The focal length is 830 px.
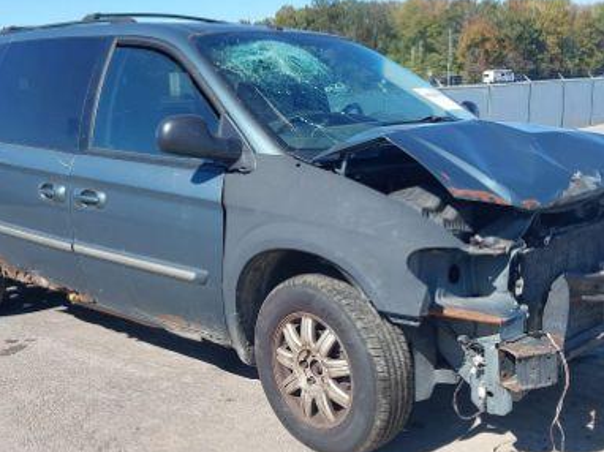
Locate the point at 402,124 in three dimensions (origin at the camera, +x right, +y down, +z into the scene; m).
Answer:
(0.53, -0.54, 4.44)

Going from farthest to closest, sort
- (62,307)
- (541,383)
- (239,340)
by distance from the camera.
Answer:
(62,307) → (239,340) → (541,383)

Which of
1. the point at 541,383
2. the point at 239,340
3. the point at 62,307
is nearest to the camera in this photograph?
the point at 541,383

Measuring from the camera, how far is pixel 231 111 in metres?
4.04

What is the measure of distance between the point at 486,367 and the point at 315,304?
77 centimetres

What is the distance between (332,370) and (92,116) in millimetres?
2104

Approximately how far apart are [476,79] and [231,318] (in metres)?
64.2

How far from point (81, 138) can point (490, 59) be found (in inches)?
2880

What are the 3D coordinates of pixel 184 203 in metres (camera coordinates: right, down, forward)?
(-0.59, -0.11, 4.17)

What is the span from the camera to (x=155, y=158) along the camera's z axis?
4.34m

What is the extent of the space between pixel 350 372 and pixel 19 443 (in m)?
1.69

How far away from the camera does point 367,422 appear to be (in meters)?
3.56

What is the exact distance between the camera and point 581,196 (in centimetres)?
358

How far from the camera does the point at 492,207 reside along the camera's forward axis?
3.59 meters

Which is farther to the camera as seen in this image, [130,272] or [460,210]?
[130,272]

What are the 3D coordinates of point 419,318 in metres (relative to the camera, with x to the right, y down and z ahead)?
(0.47, 0.37, 3.37)

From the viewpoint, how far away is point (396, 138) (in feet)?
11.6

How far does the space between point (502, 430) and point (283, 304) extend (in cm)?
128

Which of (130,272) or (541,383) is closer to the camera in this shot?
(541,383)

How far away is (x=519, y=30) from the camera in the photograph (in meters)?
75.0

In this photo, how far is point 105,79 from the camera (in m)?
4.71

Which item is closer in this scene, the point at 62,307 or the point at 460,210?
the point at 460,210

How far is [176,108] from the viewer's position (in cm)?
432
